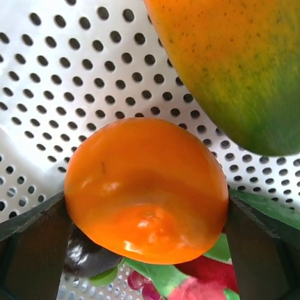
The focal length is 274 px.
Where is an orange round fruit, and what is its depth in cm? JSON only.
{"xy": [147, 189], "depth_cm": 11.0}
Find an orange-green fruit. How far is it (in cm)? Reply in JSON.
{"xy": [264, 69], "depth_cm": 8.6}
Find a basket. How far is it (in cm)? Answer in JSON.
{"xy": [1, 104], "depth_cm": 16.7}
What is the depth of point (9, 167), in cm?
18.8
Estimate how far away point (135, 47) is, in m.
0.141
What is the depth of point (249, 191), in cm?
21.3
